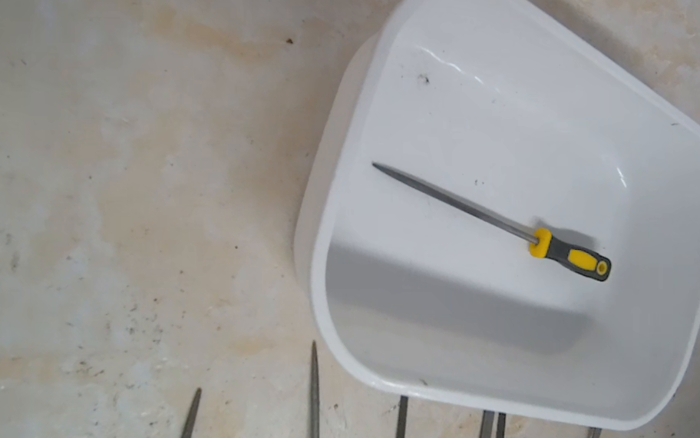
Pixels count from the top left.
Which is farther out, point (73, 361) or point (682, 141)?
point (682, 141)

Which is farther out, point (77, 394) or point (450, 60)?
point (450, 60)

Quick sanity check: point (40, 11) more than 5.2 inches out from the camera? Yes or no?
yes

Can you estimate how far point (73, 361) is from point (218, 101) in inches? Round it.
about 5 inches

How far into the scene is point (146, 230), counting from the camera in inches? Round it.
about 9 inches

